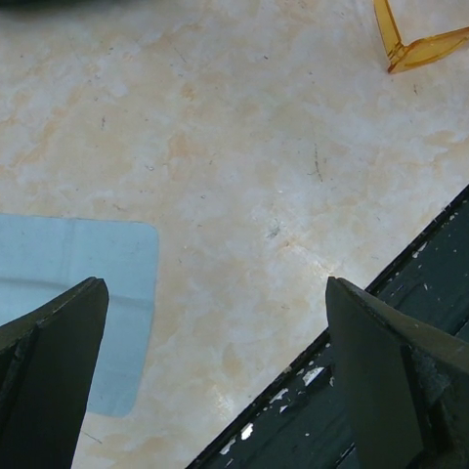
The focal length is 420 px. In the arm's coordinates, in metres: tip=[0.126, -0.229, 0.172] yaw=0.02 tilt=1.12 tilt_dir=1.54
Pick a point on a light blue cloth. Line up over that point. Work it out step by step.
Light blue cloth: at (33, 254)
Where the gripper would land: (194, 317)
Gap right in the picture ≈ -0.116 m
Gap up in the picture ≈ 0.043 m
Picture right, in the arm's axes = (cos(yaw), sin(yaw)) = (cos(0.02), sin(0.02)) = (1.000, 0.020)
Picture up, in the arm's axes = (-sin(yaw), cos(yaw)) = (-0.020, 1.000)
Move = gap right * picture right + gap up * picture up = -0.116 * (1.000, 0.020) + 0.043 * (-0.020, 1.000) = (-0.117, 0.041) m
New position = tip + move = (0.126, -0.229) + (-0.117, 0.041) = (0.009, -0.188) m
Distance to move = sqrt((-0.117)^2 + 0.041^2) = 0.124 m
Lined up before moving (within 0.02 m)? 0.124 >= 0.02, so no
